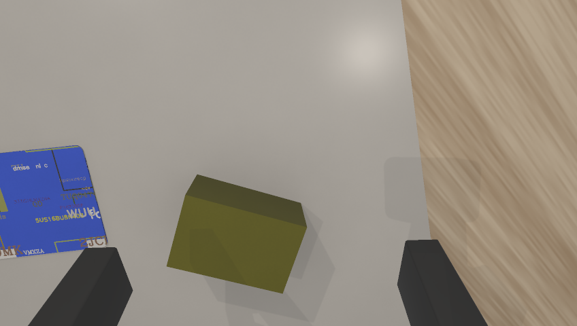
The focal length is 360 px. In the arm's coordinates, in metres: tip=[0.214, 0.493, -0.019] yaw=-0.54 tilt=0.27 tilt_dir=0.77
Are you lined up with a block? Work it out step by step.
Block: pixel (237, 234)
Spot straight below the gripper: (262, 181)
Error right in the picture: about -0.011 m
Error up in the picture: about -0.014 m
Picture right, in the arm's axes = (cos(yaw), sin(yaw)) = (cos(-0.54), sin(-0.54)) = (0.858, -0.514)
Picture up, in the arm's axes = (-sin(yaw), cos(yaw)) = (0.514, 0.858)
Move = error right * picture right + error up * picture up = -0.011 * (0.858, -0.514) + (-0.014) * (0.514, 0.858) = (-0.017, -0.006) m
Target = tip + move = (0.214, 0.493) + (-0.017, -0.006) = (0.197, 0.487) m
Distance to move = sqrt((-0.017)^2 + (-0.006)^2) = 0.018 m
Lined up (within 0.02 m)? 0.018 < 0.02, so yes
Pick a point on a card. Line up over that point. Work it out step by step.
Card: pixel (47, 203)
Spot straight below the gripper: (262, 181)
Error right in the picture: about -0.105 m
Error up in the picture: about -0.005 m
Picture right, in the arm's axes = (cos(yaw), sin(yaw)) = (cos(-0.54), sin(-0.54)) = (0.858, -0.514)
Picture up, in the arm's axes = (-sin(yaw), cos(yaw)) = (0.514, 0.858)
Move = error right * picture right + error up * picture up = -0.105 * (0.858, -0.514) + (-0.005) * (0.514, 0.858) = (-0.093, 0.050) m
Target = tip + move = (0.214, 0.493) + (-0.093, 0.050) = (0.121, 0.543) m
Distance to move = sqrt((-0.093)^2 + 0.050^2) = 0.106 m
Lined up before moving (within 0.02 m)? 0.106 >= 0.02, so no
